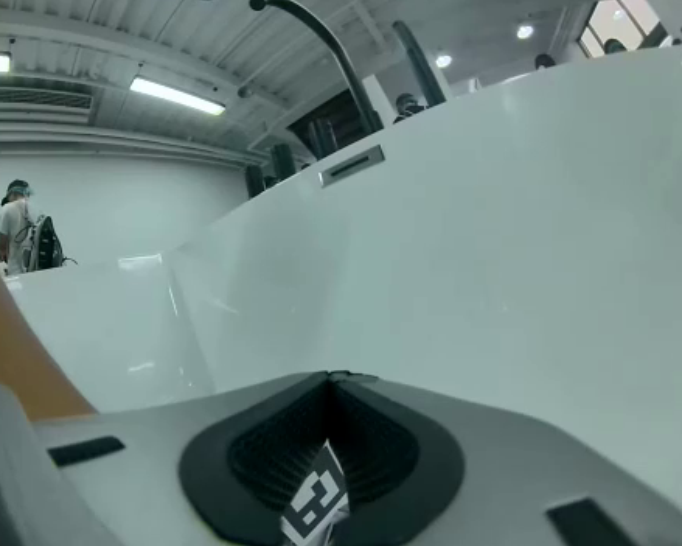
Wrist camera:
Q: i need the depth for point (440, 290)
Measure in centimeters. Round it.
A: 30 centimeters
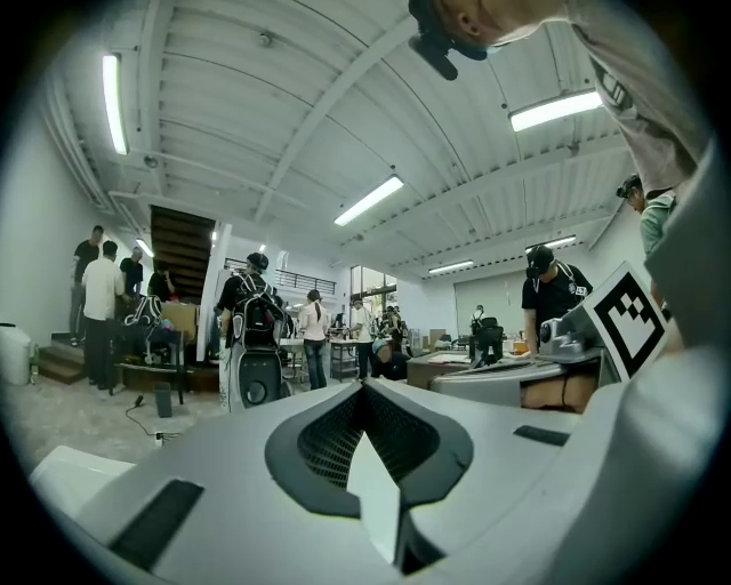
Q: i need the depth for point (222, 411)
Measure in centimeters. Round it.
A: 135 centimeters
